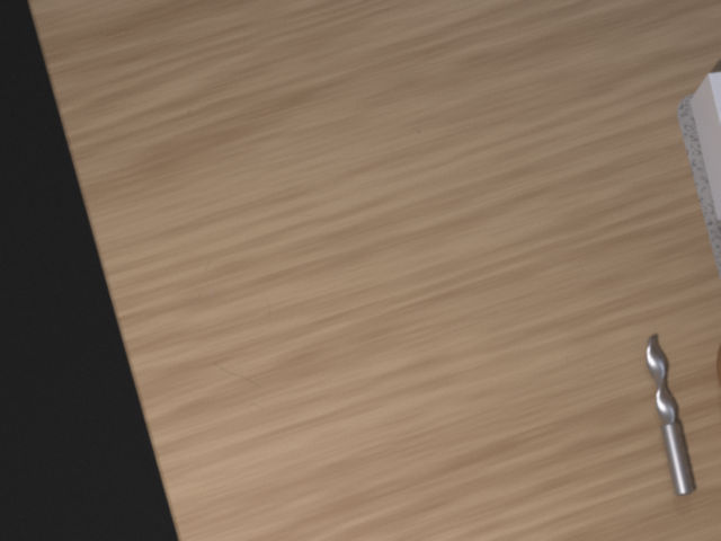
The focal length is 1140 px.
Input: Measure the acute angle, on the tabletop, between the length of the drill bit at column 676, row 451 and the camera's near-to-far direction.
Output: around 9°
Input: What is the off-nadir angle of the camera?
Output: around 16°
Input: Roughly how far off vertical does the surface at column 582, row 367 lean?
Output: around 90°
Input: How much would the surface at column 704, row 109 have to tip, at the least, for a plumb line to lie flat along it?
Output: around 0°
